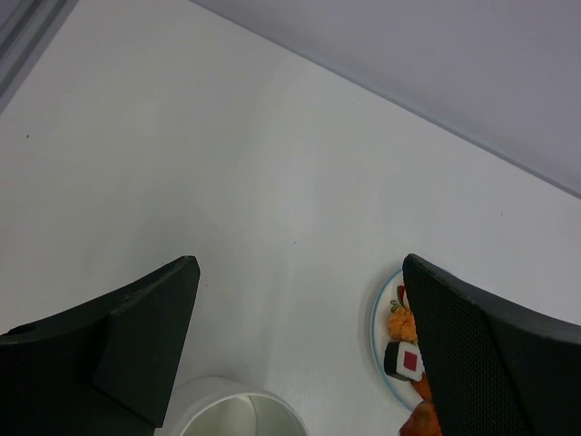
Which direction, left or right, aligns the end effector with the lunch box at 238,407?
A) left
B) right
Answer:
A)
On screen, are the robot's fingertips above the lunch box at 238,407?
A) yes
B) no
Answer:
A)
